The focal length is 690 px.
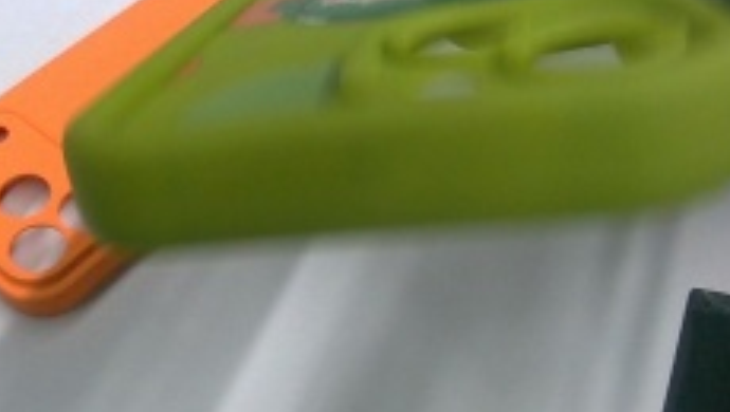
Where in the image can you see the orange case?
[55,185]

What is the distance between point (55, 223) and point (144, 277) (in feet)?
0.10

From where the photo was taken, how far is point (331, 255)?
22.4cm

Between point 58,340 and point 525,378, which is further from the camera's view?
point 525,378

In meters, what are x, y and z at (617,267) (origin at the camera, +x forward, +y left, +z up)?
(0.239, -0.082, -0.021)

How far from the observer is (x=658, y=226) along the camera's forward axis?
9.93 inches

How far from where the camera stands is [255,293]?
0.693 feet

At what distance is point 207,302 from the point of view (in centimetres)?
20.6

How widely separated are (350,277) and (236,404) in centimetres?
5.5

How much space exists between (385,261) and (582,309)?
6.4 cm

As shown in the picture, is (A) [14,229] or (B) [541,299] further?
(B) [541,299]

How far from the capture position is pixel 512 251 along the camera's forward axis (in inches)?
9.31

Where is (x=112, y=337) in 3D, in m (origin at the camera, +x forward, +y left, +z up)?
(0.194, 0.075, -0.039)

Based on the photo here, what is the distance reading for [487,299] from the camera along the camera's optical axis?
224mm

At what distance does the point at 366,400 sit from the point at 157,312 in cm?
6.8

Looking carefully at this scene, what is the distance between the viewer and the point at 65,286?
189 millimetres

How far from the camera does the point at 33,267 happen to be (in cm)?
19.2
